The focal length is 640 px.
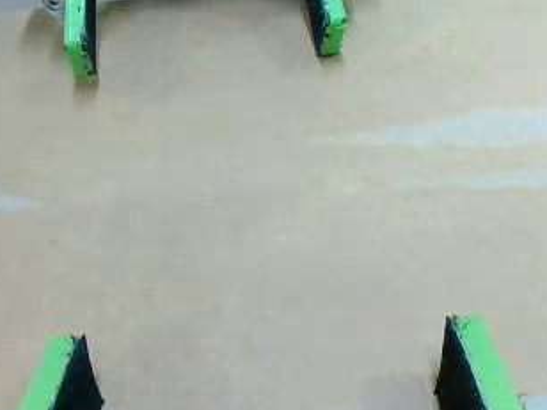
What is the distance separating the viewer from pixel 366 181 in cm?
19.8

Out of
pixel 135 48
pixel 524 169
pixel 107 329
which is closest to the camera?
pixel 107 329

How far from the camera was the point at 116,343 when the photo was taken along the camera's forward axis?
0.529 feet

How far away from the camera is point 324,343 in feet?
0.531

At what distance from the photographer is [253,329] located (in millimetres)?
164

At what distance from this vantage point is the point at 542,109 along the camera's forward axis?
0.718 feet

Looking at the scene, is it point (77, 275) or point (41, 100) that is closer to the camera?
point (77, 275)

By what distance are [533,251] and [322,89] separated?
9.3 centimetres

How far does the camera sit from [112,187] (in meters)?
0.197

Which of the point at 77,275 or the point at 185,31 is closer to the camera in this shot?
the point at 77,275

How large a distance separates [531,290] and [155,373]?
0.104m

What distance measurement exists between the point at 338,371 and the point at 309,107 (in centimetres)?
9.8

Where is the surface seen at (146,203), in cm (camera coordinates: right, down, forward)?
(-3.8, 0.0, 19.3)

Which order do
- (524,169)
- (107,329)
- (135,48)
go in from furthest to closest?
(135,48)
(524,169)
(107,329)

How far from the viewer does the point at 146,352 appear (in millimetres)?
160

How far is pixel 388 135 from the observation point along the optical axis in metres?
0.211

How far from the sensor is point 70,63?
0.733 feet

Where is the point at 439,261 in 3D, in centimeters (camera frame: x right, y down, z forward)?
(4.7, 1.6, 17.7)

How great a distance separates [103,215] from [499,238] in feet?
0.388

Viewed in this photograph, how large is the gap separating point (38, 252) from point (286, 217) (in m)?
0.074

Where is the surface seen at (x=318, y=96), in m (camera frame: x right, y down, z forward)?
(0.016, -0.038, 0.223)

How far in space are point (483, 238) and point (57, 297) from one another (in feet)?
0.402

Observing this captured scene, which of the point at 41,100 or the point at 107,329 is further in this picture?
the point at 41,100
